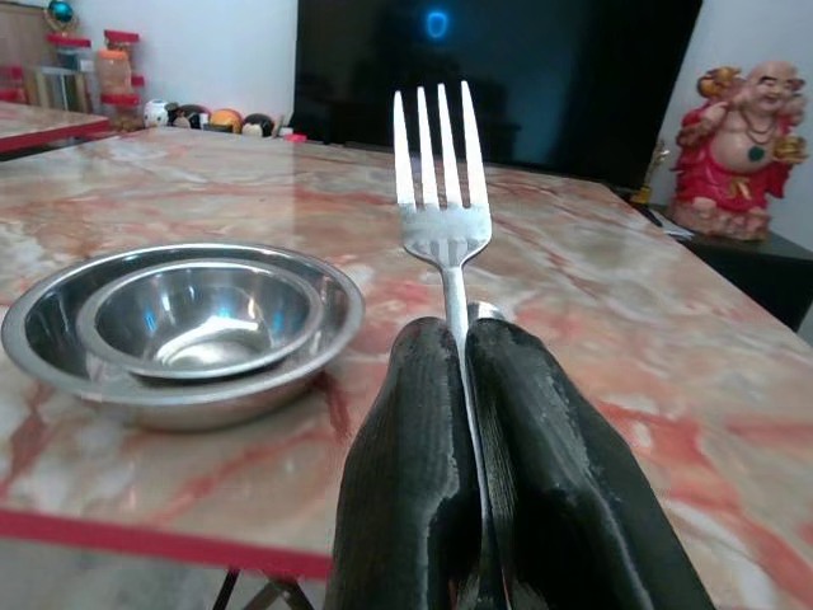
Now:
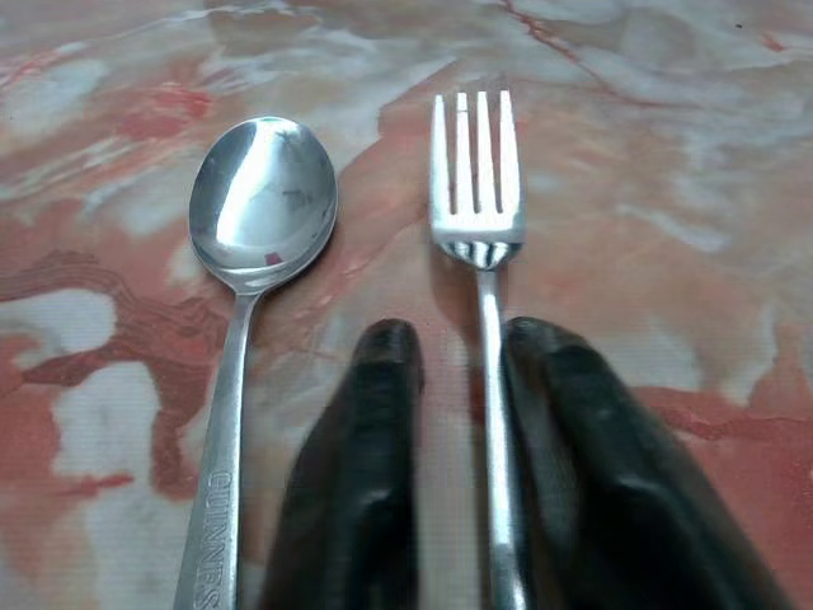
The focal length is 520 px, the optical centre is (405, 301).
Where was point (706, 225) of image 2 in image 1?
[661, 367]
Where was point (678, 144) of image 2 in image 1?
[648, 338]
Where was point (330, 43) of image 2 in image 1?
[477, 274]
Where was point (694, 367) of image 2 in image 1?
[657, 405]
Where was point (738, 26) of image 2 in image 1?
[674, 295]
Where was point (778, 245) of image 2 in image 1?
[689, 377]
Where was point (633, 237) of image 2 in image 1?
[632, 366]
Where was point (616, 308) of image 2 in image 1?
[628, 385]
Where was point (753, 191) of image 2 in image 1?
[680, 359]
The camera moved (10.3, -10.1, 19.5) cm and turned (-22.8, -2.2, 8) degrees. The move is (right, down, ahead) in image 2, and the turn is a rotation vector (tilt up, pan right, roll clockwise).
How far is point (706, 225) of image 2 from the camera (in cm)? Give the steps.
Same point in image 1: (661, 367)
Lens distortion: small
Without the rotation = (661, 367) rotated by (22.8, 2.2, -8) degrees = (691, 115)
Shift in y = 115 - 225 = -110 px
Pixels from centre = 115 - 301 = -186 px
Depth = (focal length * move down - pixels from centre * move ahead) / shift = (520 * (-10.1) - (-186) * 19.5) / (-110) = (-5252 - (-3627)) / (-110) = -1625 / (-110) = 14.8 cm
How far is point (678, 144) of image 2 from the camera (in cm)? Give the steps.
Same point in image 1: (648, 338)
Lens distortion: small
Without the rotation = (648, 338) rotated by (22.8, 2.2, -8) degrees = (678, 84)
Shift in y = 84 - 144 = -60 px
Pixels from centre = 84 - 301 = -217 px
Depth = (focal length * move down - pixels from centre * move ahead) / shift = (520 * (-10.1) - (-217) * 19.5) / (-60) = (-5252 - (-4231.5)) / (-60) = -1020.5 / (-60) = 17.0 cm
